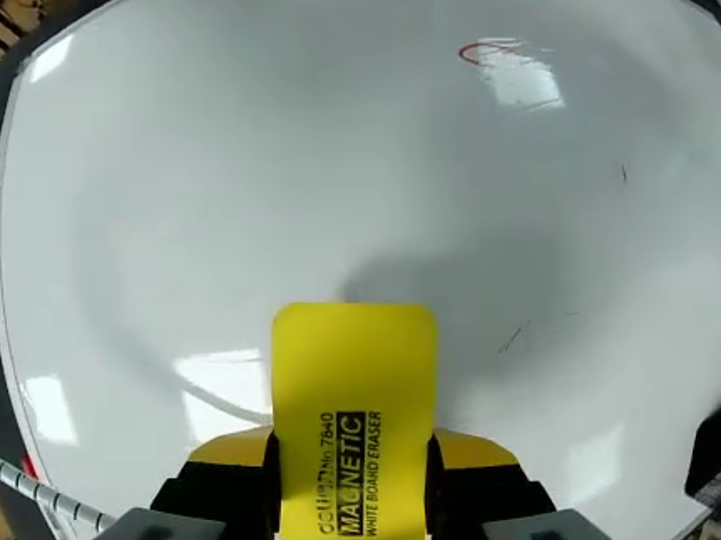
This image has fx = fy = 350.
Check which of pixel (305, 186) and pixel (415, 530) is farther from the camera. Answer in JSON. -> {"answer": "pixel (305, 186)"}
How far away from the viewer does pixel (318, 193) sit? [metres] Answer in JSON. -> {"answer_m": 0.165}
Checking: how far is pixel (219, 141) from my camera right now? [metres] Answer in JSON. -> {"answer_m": 0.166}
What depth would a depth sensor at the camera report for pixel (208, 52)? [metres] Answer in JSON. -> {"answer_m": 0.171}
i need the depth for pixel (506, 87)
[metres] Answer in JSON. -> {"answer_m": 0.171}
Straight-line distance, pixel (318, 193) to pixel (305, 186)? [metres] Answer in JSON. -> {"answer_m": 0.007}
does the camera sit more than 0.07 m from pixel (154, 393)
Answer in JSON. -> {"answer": true}
